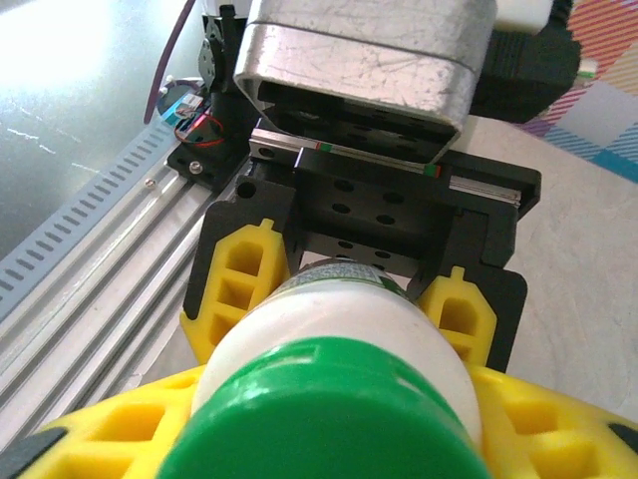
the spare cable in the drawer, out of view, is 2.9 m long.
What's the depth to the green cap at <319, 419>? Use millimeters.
44

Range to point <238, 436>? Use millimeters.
45

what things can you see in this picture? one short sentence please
a white container with a green lid, yellow gripper fingers, black and silver machine parts, metal rails and a colourful checked cloth.

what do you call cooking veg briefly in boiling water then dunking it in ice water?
blanching

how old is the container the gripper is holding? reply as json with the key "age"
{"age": "can't tell from the photo"}

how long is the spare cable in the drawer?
2.9 m

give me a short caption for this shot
a robot gripper holds a container between its flexible fingers.

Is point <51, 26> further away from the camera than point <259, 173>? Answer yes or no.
Yes.

